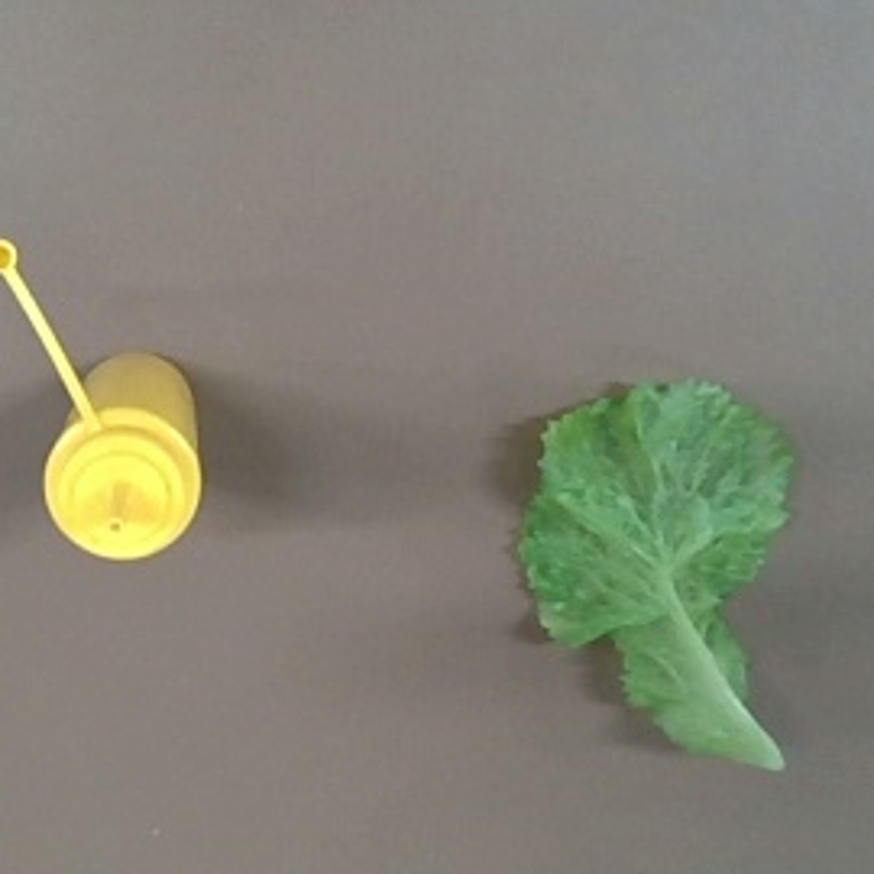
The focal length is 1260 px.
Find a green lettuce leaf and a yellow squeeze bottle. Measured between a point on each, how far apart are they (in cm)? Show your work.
Green lettuce leaf: at (655, 513), depth ~ 51.3 cm
Yellow squeeze bottle: at (124, 461), depth ~ 37.0 cm
Gap across the image ~ 20.3 cm
Depth gap = 51.3 - 37.0 = 14.3 cm
Total distance = sqrt(gap across the image**2 + depth gap**2) = sqrt(20.3**2 + 14.3**2) = 24.8 cm
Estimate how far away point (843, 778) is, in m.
0.568
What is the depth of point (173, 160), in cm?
49.7
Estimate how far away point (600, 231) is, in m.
0.508
